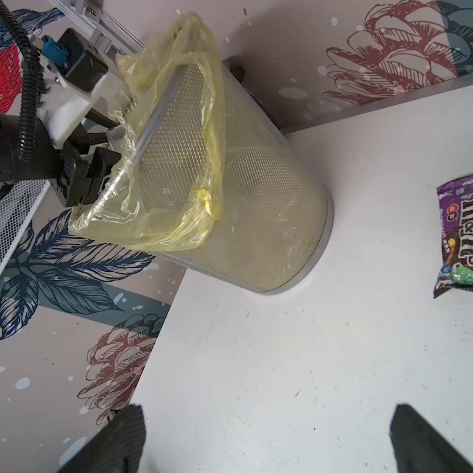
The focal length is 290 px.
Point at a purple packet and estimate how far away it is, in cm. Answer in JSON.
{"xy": [468, 195], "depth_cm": 29.8}
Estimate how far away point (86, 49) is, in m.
0.243
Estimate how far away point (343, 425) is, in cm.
31.8
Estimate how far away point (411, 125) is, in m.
0.406
